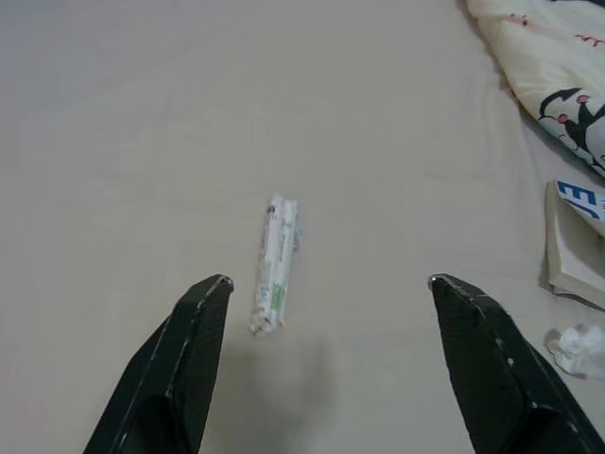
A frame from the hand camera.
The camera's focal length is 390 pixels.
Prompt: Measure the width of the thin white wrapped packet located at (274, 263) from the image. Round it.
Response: Somewhere near 3 cm.

